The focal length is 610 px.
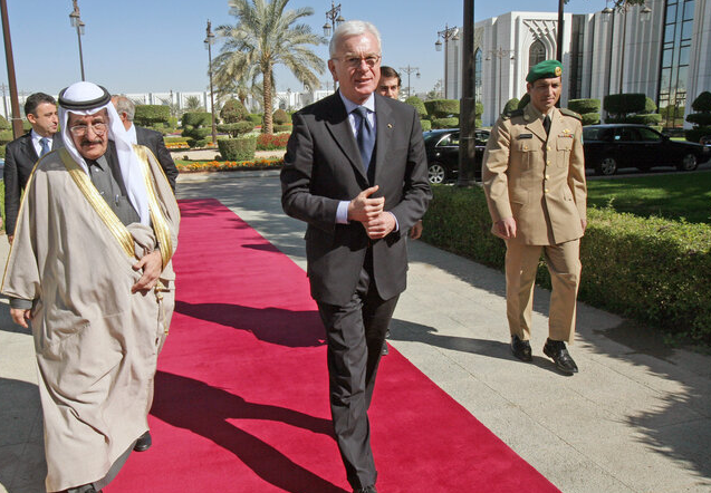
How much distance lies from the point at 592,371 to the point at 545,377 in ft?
1.18

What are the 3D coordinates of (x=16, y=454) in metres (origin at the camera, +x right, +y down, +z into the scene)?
(-1.86, 1.14, 3.32)

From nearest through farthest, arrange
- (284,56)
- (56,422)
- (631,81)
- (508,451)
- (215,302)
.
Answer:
(56,422) < (508,451) < (215,302) < (284,56) < (631,81)

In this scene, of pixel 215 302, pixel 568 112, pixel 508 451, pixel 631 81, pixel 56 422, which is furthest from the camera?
pixel 631 81

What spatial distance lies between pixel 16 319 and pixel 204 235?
7.35 meters

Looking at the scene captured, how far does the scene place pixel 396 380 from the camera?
4194 millimetres

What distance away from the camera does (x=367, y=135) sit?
2.77 metres

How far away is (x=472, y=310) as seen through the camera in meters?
5.77

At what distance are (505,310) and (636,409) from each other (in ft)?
7.15

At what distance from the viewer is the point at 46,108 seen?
5124 mm

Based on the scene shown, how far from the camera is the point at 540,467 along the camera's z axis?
10.0 ft

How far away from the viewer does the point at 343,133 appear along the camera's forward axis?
270 centimetres

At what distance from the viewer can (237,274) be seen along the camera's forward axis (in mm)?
7355

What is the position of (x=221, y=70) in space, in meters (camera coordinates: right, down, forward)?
(-7.32, -9.60, 33.38)

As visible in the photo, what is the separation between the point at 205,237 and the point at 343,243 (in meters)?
7.59

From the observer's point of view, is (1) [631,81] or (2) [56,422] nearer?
(2) [56,422]

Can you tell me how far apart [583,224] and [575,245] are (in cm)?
18

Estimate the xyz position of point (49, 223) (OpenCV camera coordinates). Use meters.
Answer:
(-1.38, -0.10, 2.75)

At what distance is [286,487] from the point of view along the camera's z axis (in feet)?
9.65

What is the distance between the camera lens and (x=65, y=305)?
276 centimetres

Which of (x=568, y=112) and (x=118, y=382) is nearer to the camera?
(x=118, y=382)

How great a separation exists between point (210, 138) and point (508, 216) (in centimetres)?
4429

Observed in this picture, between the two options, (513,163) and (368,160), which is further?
(513,163)
